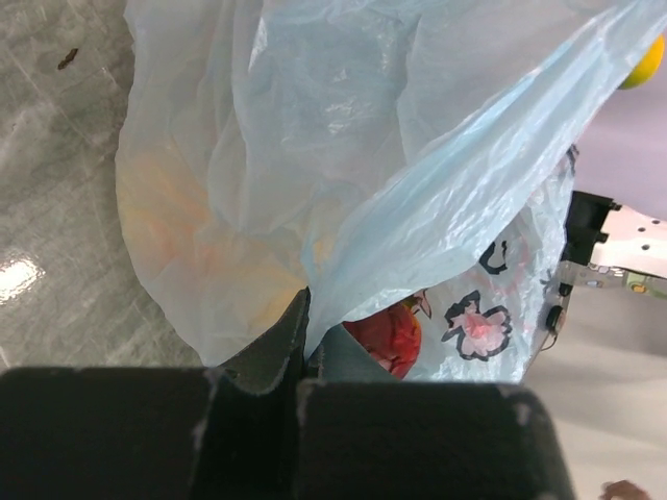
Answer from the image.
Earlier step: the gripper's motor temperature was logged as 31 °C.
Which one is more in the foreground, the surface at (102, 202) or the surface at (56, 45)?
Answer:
the surface at (56, 45)
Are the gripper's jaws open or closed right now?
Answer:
Closed, or nearly so
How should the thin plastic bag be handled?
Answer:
Gently, to avoid tearing it
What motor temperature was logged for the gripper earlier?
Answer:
The gripper's motor temperature was logged as 31 °C.
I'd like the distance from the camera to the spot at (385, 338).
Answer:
0.213m
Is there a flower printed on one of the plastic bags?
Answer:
Yes, a pink flower with a dark outline is printed on one of the bags.
